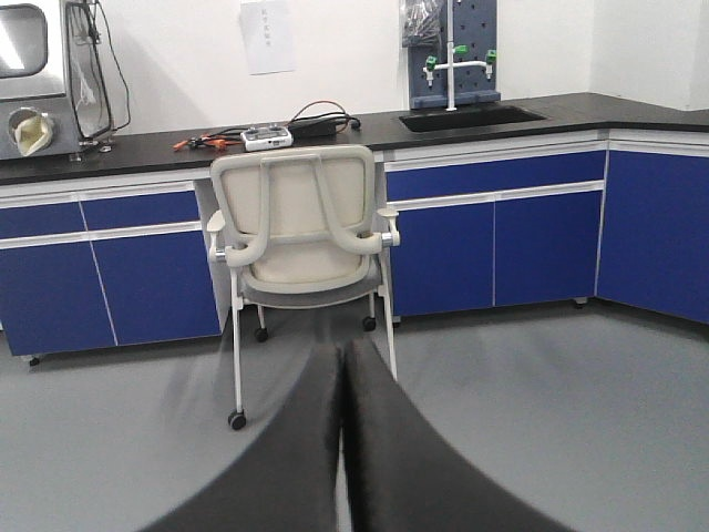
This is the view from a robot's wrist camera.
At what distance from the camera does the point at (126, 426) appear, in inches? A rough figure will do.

68 inches.

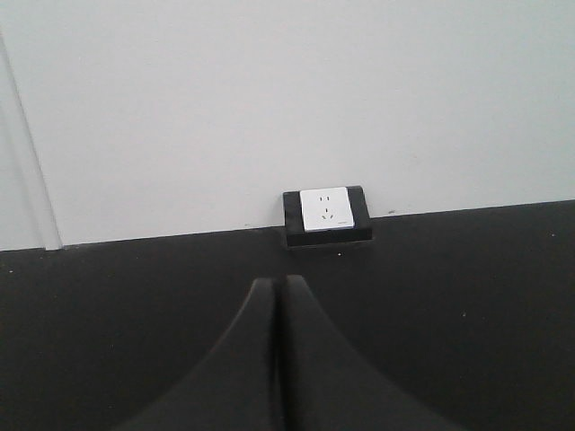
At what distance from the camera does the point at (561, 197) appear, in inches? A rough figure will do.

33 inches.

